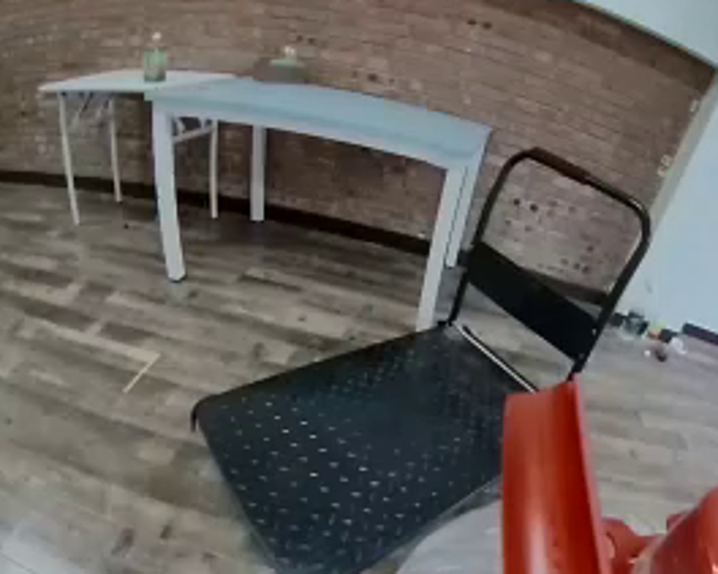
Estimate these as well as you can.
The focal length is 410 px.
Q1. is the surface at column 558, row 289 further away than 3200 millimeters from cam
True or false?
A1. false

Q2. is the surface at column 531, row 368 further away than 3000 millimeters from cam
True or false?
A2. false

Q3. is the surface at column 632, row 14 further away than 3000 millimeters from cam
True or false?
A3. false

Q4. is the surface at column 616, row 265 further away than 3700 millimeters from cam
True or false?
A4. false

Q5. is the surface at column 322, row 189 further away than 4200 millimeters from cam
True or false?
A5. false

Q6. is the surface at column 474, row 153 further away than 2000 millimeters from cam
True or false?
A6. false

